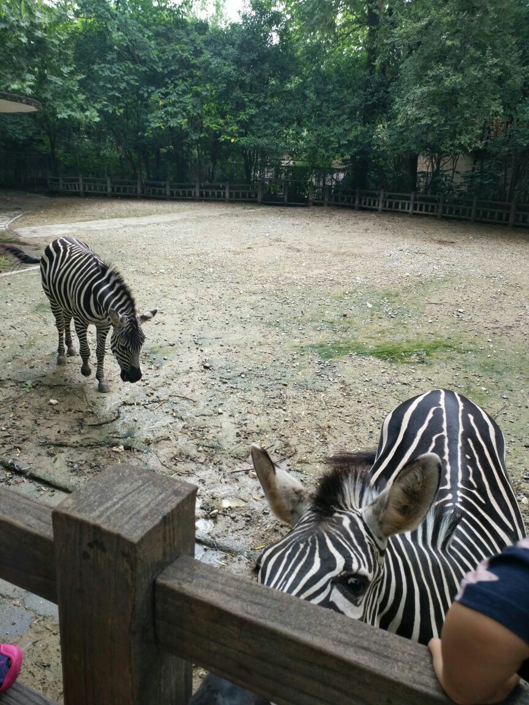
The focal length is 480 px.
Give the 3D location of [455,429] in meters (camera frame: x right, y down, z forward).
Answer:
(1.06, 0.43, 2.67)

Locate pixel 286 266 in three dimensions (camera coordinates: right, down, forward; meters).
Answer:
(0.47, -1.85, 10.36)

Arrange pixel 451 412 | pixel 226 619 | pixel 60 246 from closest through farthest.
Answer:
pixel 226 619 < pixel 451 412 < pixel 60 246

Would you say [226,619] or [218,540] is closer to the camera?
[226,619]

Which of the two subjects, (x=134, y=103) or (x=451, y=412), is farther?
(x=134, y=103)

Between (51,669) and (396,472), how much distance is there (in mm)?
1916

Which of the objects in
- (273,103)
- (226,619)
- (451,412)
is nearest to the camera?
(226,619)

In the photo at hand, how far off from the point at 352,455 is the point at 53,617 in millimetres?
1920

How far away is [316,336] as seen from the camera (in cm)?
671

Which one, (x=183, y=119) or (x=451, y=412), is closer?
(x=451, y=412)

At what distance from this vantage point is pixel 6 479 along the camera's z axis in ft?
12.0

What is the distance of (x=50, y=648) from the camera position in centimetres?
239

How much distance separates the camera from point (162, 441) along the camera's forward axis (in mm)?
4234

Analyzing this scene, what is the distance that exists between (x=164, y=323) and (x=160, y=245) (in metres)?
5.78

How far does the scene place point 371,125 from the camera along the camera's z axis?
739 inches

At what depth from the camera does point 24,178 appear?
24750mm

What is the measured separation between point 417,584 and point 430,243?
12837 mm

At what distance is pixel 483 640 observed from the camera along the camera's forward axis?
2.53ft

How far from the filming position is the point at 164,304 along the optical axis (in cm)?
771

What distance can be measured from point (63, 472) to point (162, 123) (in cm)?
2044

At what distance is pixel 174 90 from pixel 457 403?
2270cm

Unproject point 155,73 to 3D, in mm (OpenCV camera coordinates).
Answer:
(-5004, -12870, 22188)

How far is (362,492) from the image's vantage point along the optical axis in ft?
5.65
